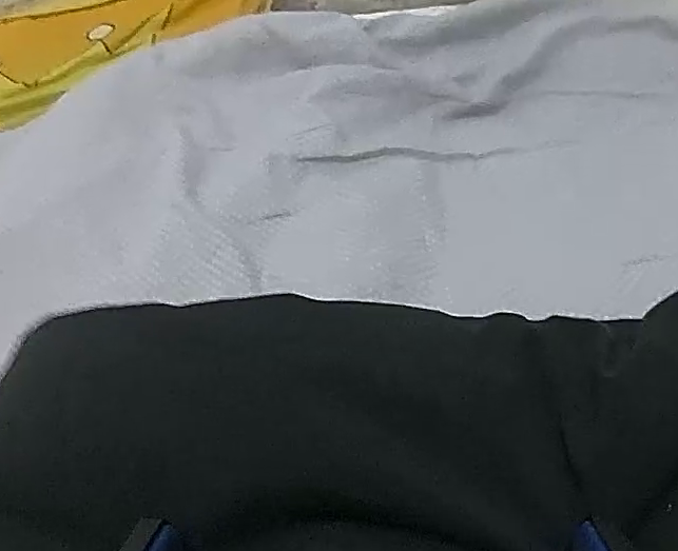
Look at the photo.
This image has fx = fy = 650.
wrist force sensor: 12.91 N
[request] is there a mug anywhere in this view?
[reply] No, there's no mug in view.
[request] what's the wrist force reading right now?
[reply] The wrist force sensor reads 12.91 N.
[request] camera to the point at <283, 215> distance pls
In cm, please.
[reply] 45.2 centimetres
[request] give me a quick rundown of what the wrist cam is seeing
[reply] The view is mostly fabric: a wrinkled light grey or white cloth across the upper part and a dark, nearly black one below it. A yellow and orange printed material shows in the top left corner. Two gripper tips with blue on them poke in at the bottom edge.
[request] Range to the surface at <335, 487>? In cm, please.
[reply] 12.5 centimetres
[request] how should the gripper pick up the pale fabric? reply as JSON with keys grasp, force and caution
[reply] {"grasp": "pinch a raised fold or loose edge", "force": "light", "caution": "lift slowly so it doesn't snag or drag the cloth next to it"}
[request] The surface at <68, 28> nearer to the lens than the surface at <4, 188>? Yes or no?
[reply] no
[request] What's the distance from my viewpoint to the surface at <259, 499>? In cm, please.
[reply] 12.5 centimetres
